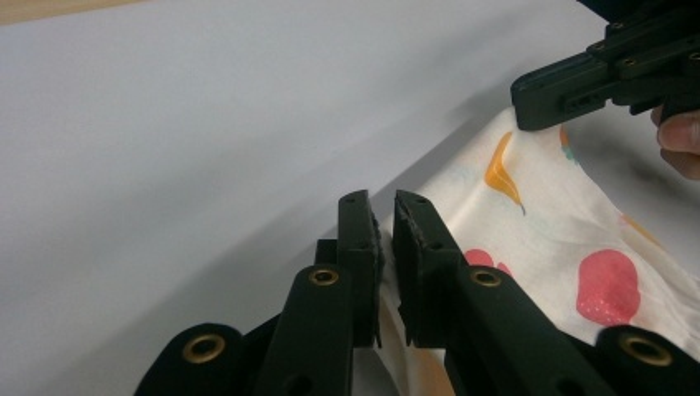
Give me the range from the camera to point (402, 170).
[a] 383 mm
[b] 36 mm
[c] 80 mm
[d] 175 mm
[d] 175 mm
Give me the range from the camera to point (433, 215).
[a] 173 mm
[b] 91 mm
[b] 91 mm
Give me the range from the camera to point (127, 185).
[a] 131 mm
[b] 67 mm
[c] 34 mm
[a] 131 mm
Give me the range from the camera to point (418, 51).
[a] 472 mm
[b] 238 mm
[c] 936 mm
[b] 238 mm
